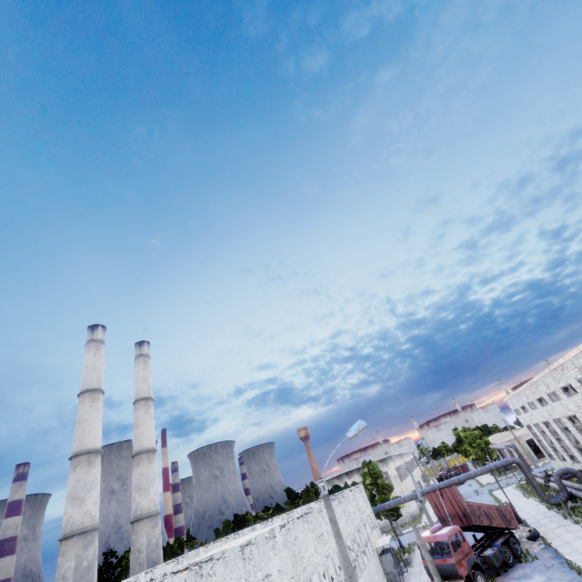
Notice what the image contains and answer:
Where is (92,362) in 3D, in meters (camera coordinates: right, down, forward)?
(-22.58, 8.11, 33.06)

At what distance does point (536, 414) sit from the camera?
1564 inches

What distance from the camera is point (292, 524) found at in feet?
57.8

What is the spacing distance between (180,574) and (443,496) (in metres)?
21.0

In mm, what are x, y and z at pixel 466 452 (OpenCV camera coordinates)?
(47317, 43404, 78250)

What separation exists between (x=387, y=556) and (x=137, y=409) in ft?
102

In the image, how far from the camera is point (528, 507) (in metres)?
33.5

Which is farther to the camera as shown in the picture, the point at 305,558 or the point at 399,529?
the point at 399,529

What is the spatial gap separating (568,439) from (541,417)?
13.9 ft

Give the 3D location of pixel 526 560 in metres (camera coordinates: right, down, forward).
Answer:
(17.44, 20.01, 21.59)

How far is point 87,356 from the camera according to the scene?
33.4m

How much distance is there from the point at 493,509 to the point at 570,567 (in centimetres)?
553

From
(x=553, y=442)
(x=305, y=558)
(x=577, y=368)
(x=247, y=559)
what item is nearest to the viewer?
(x=247, y=559)

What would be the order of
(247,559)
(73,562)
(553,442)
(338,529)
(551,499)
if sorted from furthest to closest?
(553,442)
(551,499)
(73,562)
(247,559)
(338,529)

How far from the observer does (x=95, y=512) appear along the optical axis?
25.6 meters

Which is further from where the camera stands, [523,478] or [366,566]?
[523,478]

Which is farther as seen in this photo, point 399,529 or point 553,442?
point 399,529

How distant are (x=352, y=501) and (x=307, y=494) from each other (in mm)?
15001

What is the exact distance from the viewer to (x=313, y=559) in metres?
17.8

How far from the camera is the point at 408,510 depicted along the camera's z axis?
4900cm

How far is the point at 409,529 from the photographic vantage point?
4500cm

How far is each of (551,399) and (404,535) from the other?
28800mm

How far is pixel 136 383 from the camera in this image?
3803cm
